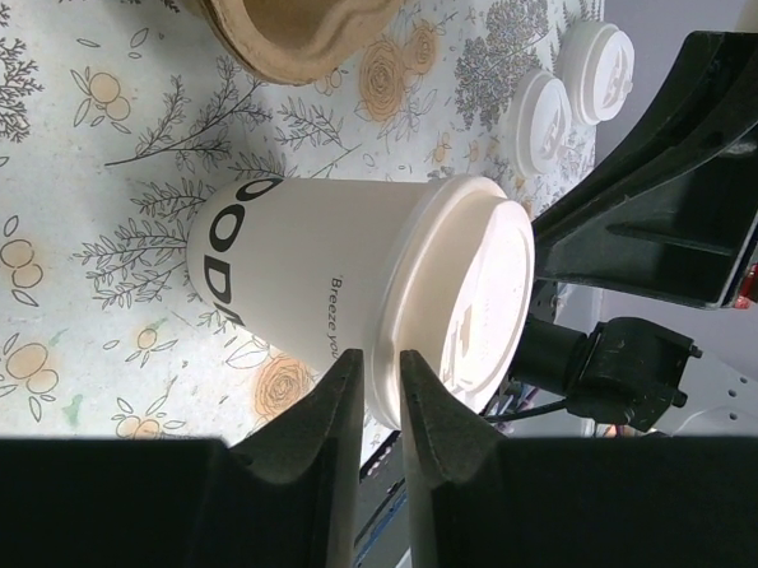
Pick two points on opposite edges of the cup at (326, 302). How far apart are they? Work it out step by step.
Actual size ≈ 12.4 cm
Edge pixels: (211, 303), (528, 301)
Size in pixels = √((528 − 211)² + (303 − 301)²) = 317 px
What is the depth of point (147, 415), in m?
0.225
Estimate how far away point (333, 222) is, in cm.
17.8
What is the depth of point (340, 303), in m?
0.165
